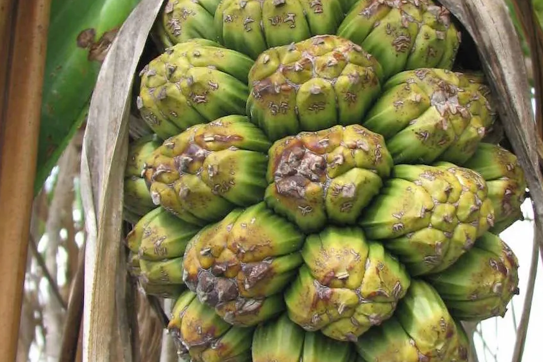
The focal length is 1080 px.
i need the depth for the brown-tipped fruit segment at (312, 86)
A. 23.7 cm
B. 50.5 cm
B
